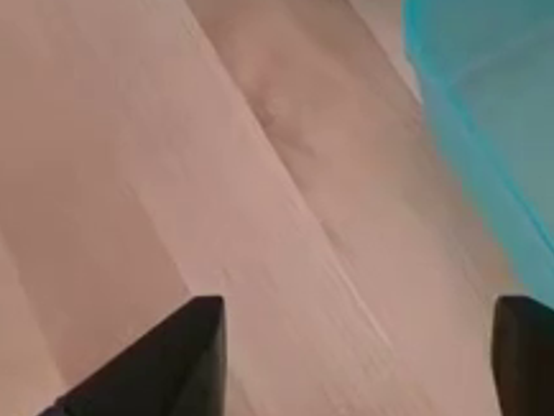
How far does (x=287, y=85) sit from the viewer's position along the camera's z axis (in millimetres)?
266

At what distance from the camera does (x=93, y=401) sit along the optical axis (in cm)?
7.5

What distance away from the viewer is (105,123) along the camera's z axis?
0.27 metres

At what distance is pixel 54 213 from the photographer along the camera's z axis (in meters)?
0.27

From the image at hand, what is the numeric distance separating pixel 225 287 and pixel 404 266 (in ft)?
0.18

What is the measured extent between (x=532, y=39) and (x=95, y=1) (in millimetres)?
147

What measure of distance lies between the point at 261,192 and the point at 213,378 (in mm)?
166

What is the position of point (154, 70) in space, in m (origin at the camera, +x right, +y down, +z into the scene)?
(-0.041, -0.046, 0.274)

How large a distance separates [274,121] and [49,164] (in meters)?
0.07

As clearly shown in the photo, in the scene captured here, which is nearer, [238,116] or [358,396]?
[358,396]

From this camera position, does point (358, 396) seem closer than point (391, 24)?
Yes

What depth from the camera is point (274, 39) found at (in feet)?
0.89

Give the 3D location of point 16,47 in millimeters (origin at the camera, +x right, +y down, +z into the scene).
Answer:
(-90, -56, 284)

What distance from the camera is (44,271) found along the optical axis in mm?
260

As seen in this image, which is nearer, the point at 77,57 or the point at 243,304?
the point at 243,304

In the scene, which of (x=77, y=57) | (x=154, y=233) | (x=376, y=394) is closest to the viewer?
(x=376, y=394)

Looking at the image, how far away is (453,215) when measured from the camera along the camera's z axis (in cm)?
24.8

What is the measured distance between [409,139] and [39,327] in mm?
128

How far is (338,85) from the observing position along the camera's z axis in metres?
0.26

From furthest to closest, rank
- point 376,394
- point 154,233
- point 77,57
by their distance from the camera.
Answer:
point 77,57 → point 154,233 → point 376,394

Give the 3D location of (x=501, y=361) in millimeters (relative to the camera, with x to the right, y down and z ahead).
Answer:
(28, 19, 102)

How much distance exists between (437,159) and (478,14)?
46 mm

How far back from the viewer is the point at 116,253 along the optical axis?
25.8 cm
